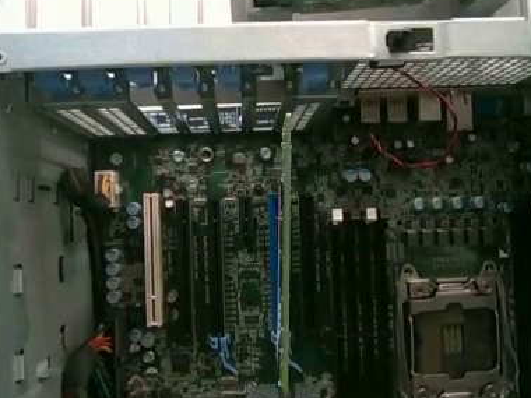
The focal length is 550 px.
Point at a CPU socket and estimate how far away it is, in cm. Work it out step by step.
Position in the image: (456, 341)
Opposite edges: (397, 341), (510, 335)
Apparent span = sqrt((510 - 397)^2 + (341 - 335)^2) = 113 px
True span: about 7.7 cm
Distance from the camera = focal length * true span / apparent span = 550 * 7.7 / 113 = 37.5 cm
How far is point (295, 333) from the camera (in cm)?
36.6
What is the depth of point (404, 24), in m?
0.225
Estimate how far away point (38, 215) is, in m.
0.275
